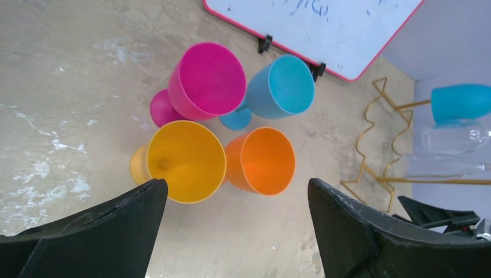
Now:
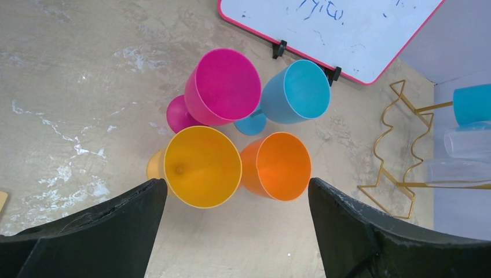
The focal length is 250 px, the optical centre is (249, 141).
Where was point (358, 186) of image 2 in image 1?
[341, 181]
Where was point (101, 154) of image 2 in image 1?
[81, 149]
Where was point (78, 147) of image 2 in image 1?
[56, 142]
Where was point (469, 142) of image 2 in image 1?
[445, 137]
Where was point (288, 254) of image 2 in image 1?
[273, 247]
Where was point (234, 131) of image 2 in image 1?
[218, 125]
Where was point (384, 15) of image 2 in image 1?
[368, 13]
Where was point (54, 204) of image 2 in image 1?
[30, 201]
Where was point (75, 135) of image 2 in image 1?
[53, 129]
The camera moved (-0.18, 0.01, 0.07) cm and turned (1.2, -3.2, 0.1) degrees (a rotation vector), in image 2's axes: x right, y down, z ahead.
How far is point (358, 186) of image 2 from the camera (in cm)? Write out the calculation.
Same point in image 1: (341, 181)
Lens distortion: small
With the camera's turn undone = (341, 181) rotated by (-1.2, 3.2, -0.1) degrees = (358, 187)
Disparity in y = 187 - 186 = 1 px, too small to triangulate
Depth by eye ≈ 59.9 cm
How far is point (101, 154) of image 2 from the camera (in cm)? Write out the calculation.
Same point in image 1: (81, 149)
Lens distortion: small
With the camera's turn undone = (81, 149) rotated by (-1.2, 3.2, -0.1) degrees = (100, 154)
Disparity in x = 100 - 101 = -1 px, too small to triangulate
Depth by eye ≈ 35.2 cm
